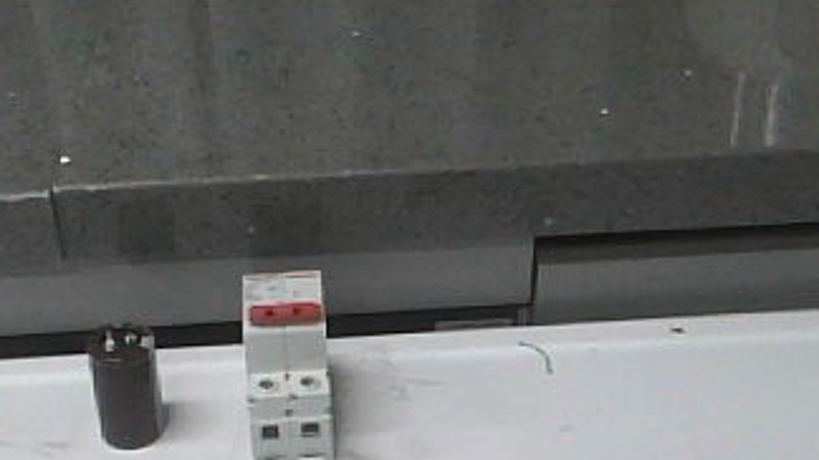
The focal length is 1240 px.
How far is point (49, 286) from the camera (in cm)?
60.6
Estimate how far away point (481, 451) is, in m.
0.55
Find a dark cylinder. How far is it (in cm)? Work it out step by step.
Pixel: (122, 355)
Edges: (119, 327), (132, 448)
Span in the image = √((132 − 119)² + (448 − 327)²) = 122 px
Real span ≈ 5.6 cm
Distance = focal length × real span ÷ span in the image = 1240 × 5.6 ÷ 122 = 56.9 cm
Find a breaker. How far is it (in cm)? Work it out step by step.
Pixel: (284, 312)
Edges: (245, 374), (328, 368)
Span in the image = √((328 − 245)² + (374 − 368)²) = 83 px
Real span ≈ 3.6 cm
Distance = focal length × real span ÷ span in the image = 1240 × 3.6 ÷ 83 = 53.8 cm
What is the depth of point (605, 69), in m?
0.64
